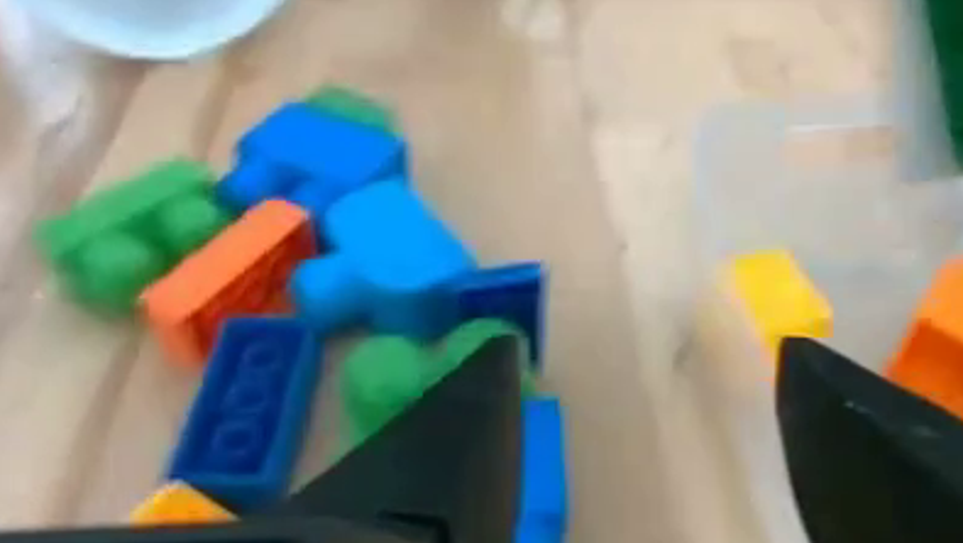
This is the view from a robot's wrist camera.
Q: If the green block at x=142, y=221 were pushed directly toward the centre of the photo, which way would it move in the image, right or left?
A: right
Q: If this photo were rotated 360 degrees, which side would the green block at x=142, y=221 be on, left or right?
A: left
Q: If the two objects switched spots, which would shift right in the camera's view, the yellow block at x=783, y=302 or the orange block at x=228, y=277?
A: the orange block
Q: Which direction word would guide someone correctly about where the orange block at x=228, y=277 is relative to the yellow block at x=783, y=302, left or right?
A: left
